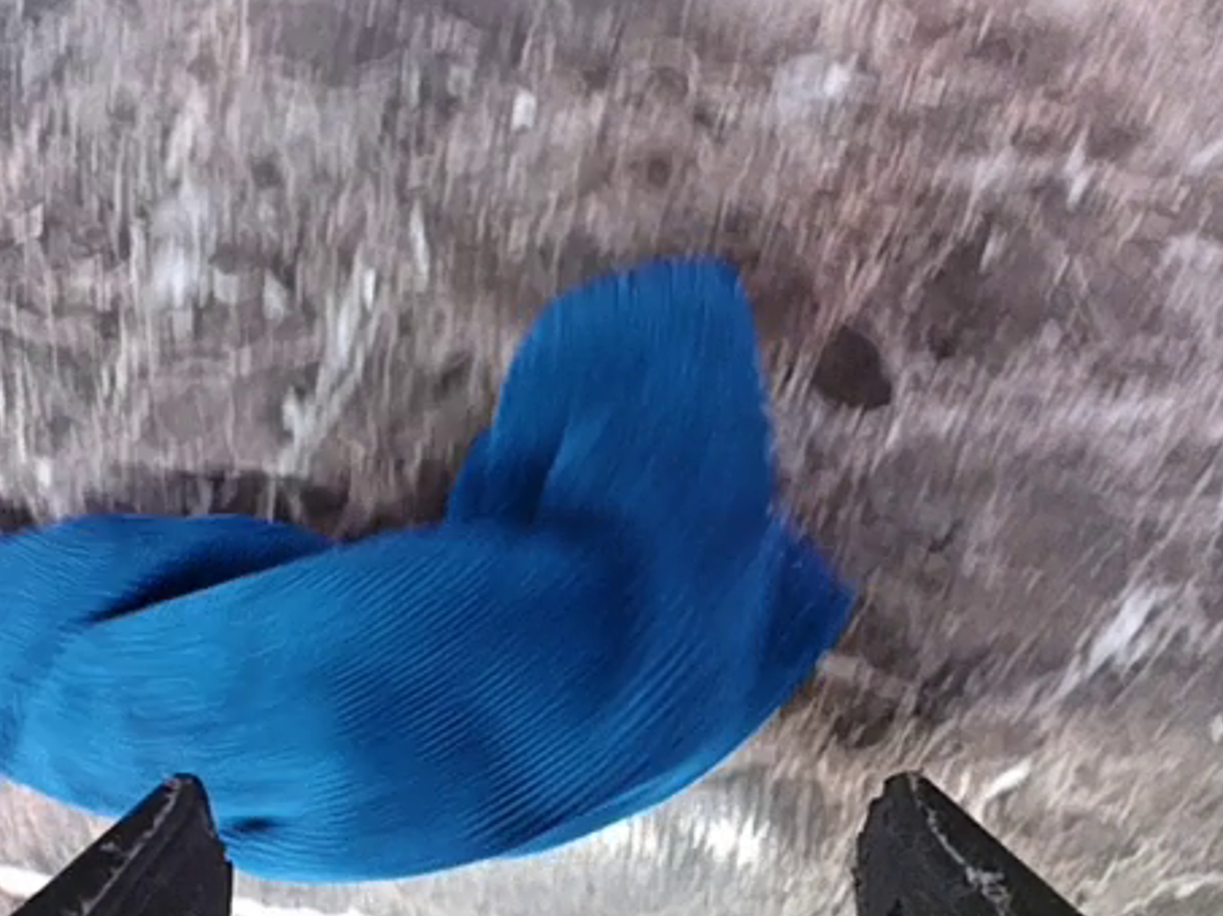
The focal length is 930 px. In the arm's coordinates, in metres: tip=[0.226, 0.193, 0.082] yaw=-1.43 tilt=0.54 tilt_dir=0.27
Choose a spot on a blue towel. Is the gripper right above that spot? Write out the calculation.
Blue towel: pixel (484, 684)
Where the gripper would land: (568, 708)
Error right in the picture ≈ -0.014 m
Error up in the picture ≈ 0.004 m
Picture right, in the arm's axes = (cos(yaw), sin(yaw)) = (cos(-1.43), sin(-1.43)) = (0.140, -0.990)
Picture up, in the arm's axes = (-sin(yaw), cos(yaw)) = (0.990, 0.140)
Move = error right × picture right + error up × picture up = -0.014 × (0.140, -0.990) + 0.004 × (0.990, 0.140) = (0.002, 0.014) m
Goal = tip + move = (0.226, 0.193) + (0.002, 0.014) = (0.228, 0.207) m
Distance to move = √(0.002² + 0.014²) = 0.014 m
Lined up (within 0.02 m)? 0.014 < 0.02, so yes
